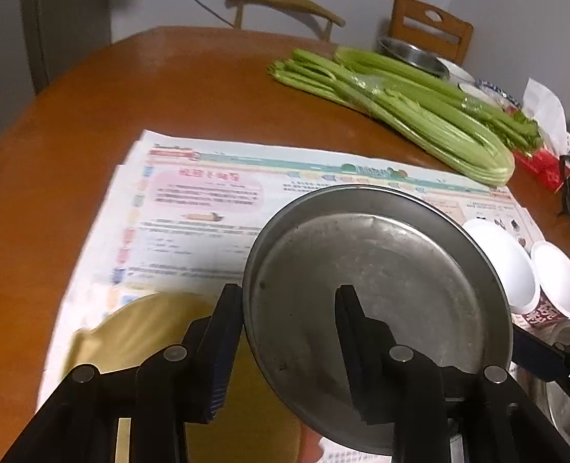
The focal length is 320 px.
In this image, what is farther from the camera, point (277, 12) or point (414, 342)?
point (277, 12)

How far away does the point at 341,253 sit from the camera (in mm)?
164

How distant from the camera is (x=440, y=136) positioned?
388 mm

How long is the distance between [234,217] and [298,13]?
4.048 ft

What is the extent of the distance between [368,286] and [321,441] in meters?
0.120

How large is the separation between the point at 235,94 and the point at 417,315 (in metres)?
0.379

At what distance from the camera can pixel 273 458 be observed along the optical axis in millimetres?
150

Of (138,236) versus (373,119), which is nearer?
(138,236)

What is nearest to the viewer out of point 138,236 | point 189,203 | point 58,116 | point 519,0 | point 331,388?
point 331,388

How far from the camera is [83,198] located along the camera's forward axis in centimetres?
25.9

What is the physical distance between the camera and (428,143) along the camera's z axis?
40.9 cm

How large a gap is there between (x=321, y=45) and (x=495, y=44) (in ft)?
2.963

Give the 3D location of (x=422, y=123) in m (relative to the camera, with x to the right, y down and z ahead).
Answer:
(0.191, -0.148, 0.392)

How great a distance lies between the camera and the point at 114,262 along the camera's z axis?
230 mm

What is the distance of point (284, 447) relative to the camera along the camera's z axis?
6.13 inches

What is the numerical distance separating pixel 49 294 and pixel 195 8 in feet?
4.262

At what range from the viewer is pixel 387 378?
7.6 cm

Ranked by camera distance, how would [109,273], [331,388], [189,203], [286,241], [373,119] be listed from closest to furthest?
[331,388], [286,241], [109,273], [189,203], [373,119]

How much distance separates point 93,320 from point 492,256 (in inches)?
14.49

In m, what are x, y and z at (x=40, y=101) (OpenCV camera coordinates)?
(-0.362, -0.181, 0.331)

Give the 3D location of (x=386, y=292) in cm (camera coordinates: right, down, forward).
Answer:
(5.2, 3.2, 15.7)

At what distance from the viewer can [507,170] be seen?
1.238 feet

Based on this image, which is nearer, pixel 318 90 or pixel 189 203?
pixel 189 203
